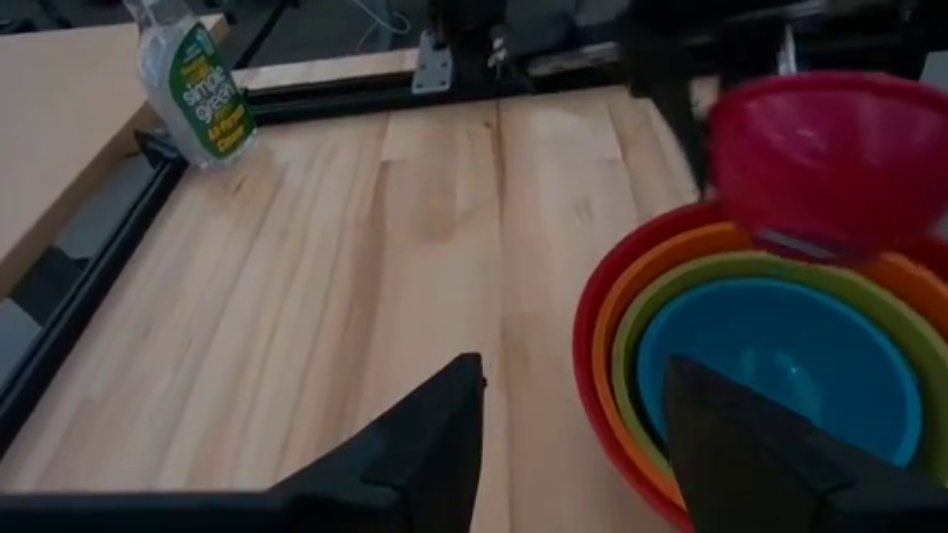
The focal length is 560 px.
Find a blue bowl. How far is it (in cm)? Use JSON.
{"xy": [770, 333], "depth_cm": 37.7}
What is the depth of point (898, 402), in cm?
31.4
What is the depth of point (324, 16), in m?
3.17
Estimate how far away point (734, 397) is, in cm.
8.7
